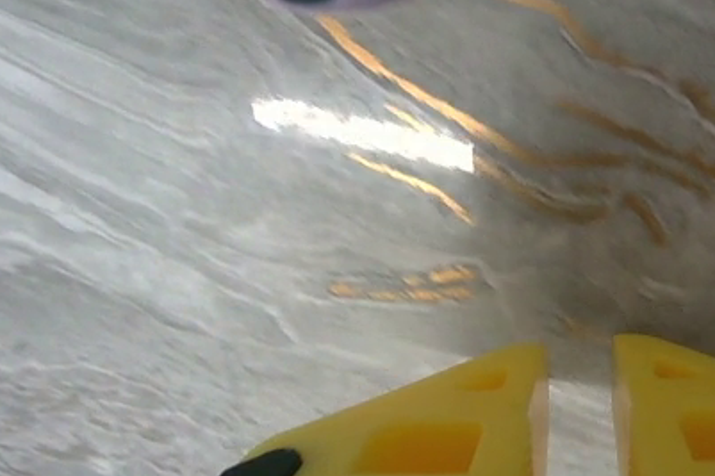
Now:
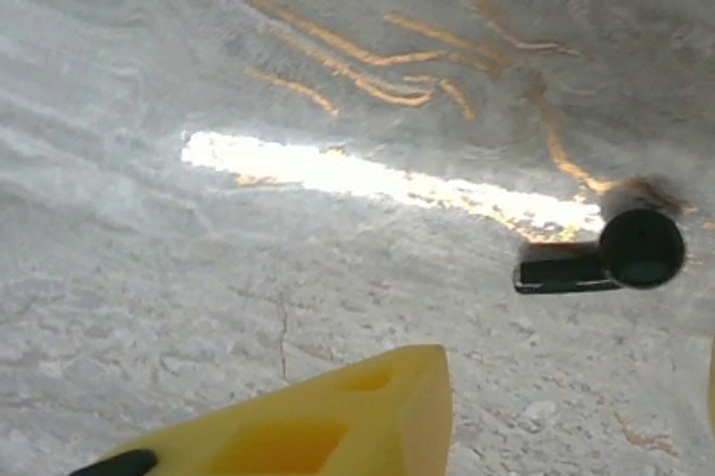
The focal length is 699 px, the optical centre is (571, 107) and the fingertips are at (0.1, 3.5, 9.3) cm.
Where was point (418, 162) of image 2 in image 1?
[578, 295]
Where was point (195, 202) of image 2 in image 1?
[277, 308]
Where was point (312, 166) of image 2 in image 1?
[432, 284]
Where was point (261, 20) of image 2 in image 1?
[377, 93]
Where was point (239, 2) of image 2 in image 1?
[350, 67]
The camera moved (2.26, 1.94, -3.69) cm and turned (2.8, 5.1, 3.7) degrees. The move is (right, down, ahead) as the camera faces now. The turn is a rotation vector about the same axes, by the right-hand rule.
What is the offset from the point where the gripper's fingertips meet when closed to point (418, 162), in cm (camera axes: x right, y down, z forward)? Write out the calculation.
In image 1: (578, 295)
Lens distortion: small
Corrected for the turn = (578, 295) rotated by (-2.8, -5.1, -3.7) degrees = (529, 334)
Disparity in y = 334 - 162 = 172 px
Pixels from centre = 334 - 107 = 227 px
Depth = (focal length × move down - pixels from centre × move ahead) / disparity = (699 × 1.94 - 227 × (-3.69)) / 172 = (1356.06 - (-837.63)) / 172 = 2193.69 / 172 = 12.8 cm
Right of the camera = (x - centre x) × depth / focal length = (418 - 571) × 12.8 / 699 = -2.8 cm
Down from the camera = (y - centre y) × depth / focal length = (162 - 107) × 12.8 / 699 = 1.0 cm
From the fingertips = (right, down, depth) - fingertips = (-2.8, 1.0, 12.8) - (0.1, 3.5, 9.3) = (-2.9, -2.5, 3.5) cm
Is that point where the fingertips would close? no
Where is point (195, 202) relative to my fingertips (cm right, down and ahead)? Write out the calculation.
In image 1: (277, 308)
Lens distortion: small
Corrected for the turn = (277, 308) rotated by (-2.8, -5.1, -3.7) degrees = (211, 377)
Disparity in y = 377 - 202 = 175 px
Pixels from centre = 377 - 107 = 270 px
Depth = (focal length × move down - pixels from centre × move ahead) / disparity = (699 × 1.94 - 270 × (-3.69)) / 175 = (1356.06 - (-996.3)) / 175 = 2352.36 / 175 = 13.4 cm
Right of the camera = (x - centre x) × depth / focal length = (195 - 571) × 13.4 / 699 = -7.2 cm
Down from the camera = (y - centre y) × depth / focal length = (202 - 107) × 13.4 / 699 = 1.8 cm
From the fingertips = (right, down, depth) - fingertips = (-7.2, 1.8, 13.4) - (0.1, 3.5, 9.3) = (-7.3, -1.7, 4.1) cm
Is that point where the fingertips would close? no
